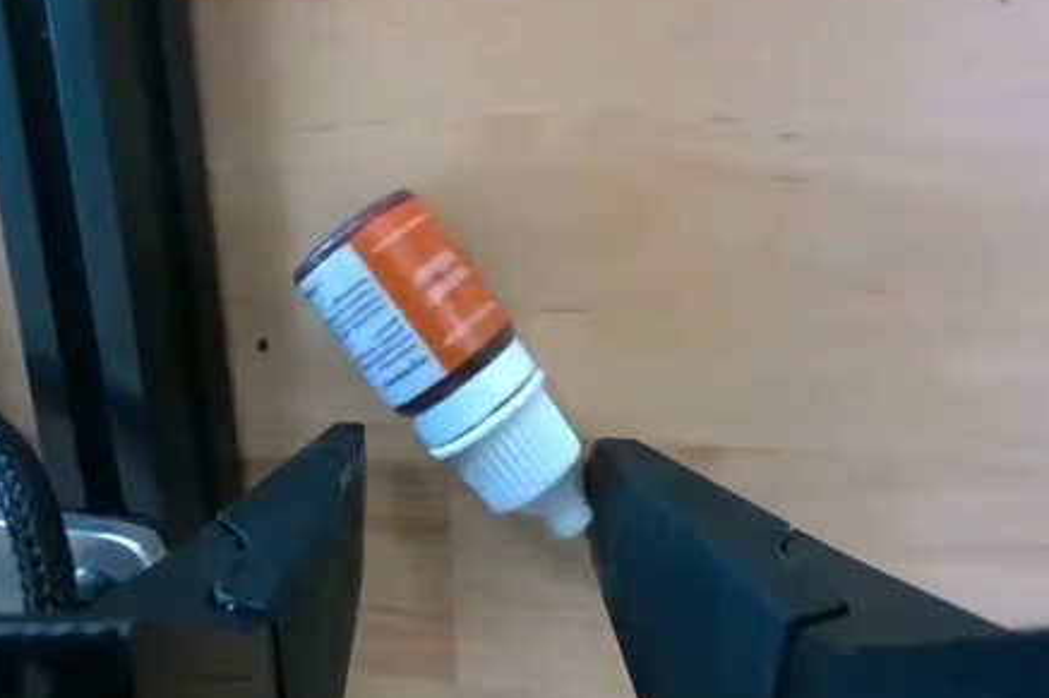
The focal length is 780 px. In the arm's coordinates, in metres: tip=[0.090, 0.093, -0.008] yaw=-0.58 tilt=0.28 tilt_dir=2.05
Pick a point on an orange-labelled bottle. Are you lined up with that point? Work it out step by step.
Orange-labelled bottle: pixel (430, 344)
Spot straight below the gripper: (483, 462)
Offset right in the image ≈ -0.005 m
Offset up in the image ≈ 0.020 m
Image right, in the arm's axes = (cos(yaw), sin(yaw)) = (cos(-0.58), sin(-0.58)) = (0.836, -0.548)
Image up, in the arm's axes = (-sin(yaw), cos(yaw)) = (0.548, 0.836)
Move = offset right · image right + offset up · image up = -0.005 · (0.836, -0.548) + 0.020 · (0.548, 0.836) = (0.007, 0.019) m
Target = tip + move = (0.090, 0.093) + (0.007, 0.019) = (0.097, 0.112) m
Length of the move = √(0.007² + 0.019²) = 0.02025 m
Lined up (within 0.02 m)? 0.02025 ≥ 0.02, so no
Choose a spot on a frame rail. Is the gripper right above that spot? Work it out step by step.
Frame rail: pixel (97, 202)
Spot straight below the gripper: (483, 462)
Offset right in the image ≈ -0.051 m
Offset up in the image ≈ 0.036 m
Image right, in the arm's axes = (cos(yaw), sin(yaw)) = (cos(-0.58), sin(-0.58)) = (0.836, -0.548)
Image up, in the arm's axes = (-sin(yaw), cos(yaw)) = (0.548, 0.836)
Move = offset right · image right + offset up · image up = -0.051 · (0.836, -0.548) + 0.036 · (0.548, 0.836) = (-0.023, 0.058) m
Target = tip + move = (0.090, 0.093) + (-0.023, 0.058) = (0.067, 0.151) m
Length of the move = √((-0.023)² + 0.058²) = 0.062 m
Lined up (within 0.02 m)? 0.062 ≥ 0.02, so no
